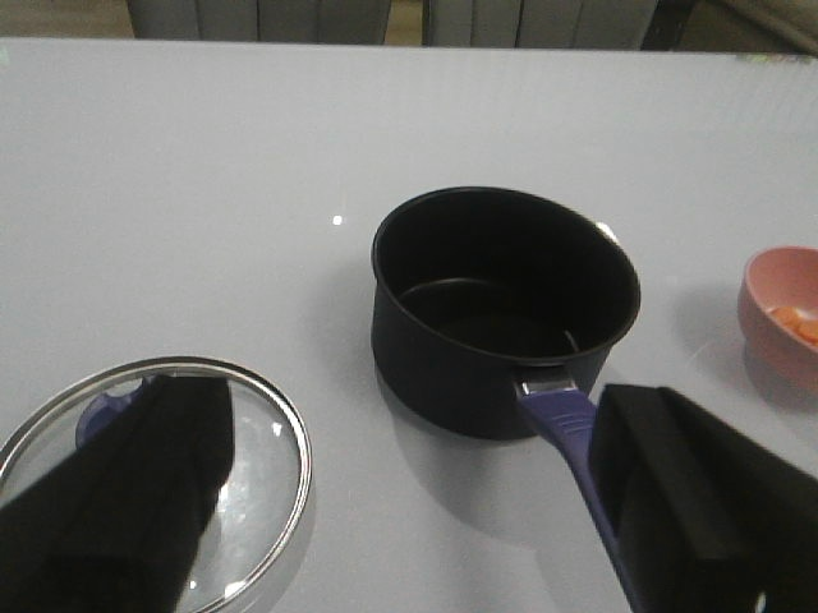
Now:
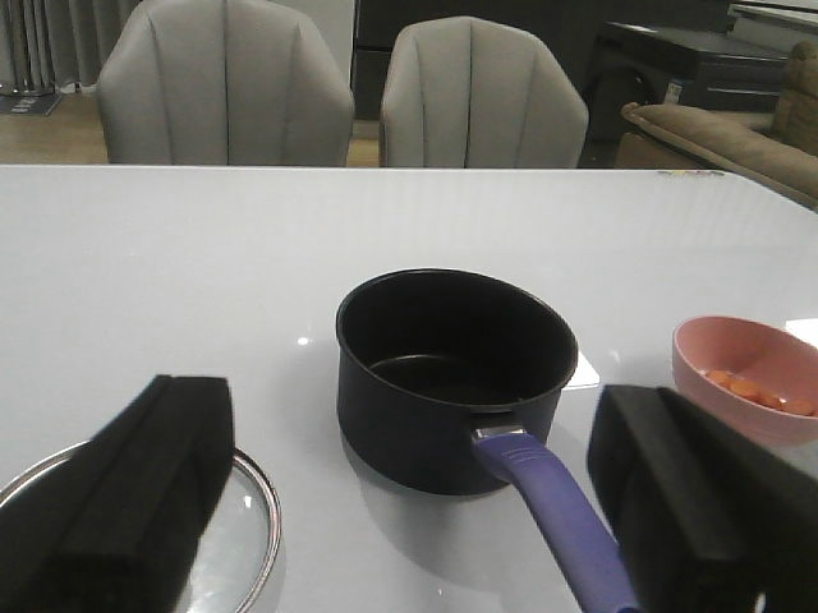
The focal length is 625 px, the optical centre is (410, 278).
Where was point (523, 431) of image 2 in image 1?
[573, 387]
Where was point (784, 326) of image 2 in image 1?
out of view
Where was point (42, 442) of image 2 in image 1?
[67, 363]
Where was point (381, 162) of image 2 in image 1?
[424, 37]
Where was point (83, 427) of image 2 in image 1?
[108, 347]
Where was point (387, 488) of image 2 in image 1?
[422, 427]
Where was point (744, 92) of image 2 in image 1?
out of view
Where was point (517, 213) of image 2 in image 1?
[573, 107]
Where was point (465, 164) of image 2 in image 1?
[517, 39]
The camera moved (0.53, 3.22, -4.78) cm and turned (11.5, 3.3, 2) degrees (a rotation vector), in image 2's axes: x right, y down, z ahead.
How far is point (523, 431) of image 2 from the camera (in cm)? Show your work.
Match in image 1: (573, 387)
Lens distortion: small
Without the rotation = (573, 387) rotated by (-11.5, -3.3, -2) degrees = (549, 515)
Parallax in y = 515 - 431 = 84 px
Pixels from centre = 515 - 278 = 237 px
Depth = (focal length × move down - pixels from centre × move ahead) / parallax = (625 × 3.22 - 237 × (-4.78)) / 84 = (2012.5 - (-1132.86)) / 84 = 3145.36 / 84 = 37.4 cm
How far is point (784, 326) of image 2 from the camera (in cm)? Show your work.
Match in image 1: out of view, so can't triangulate
Estimated depth ≈ 67.6 cm
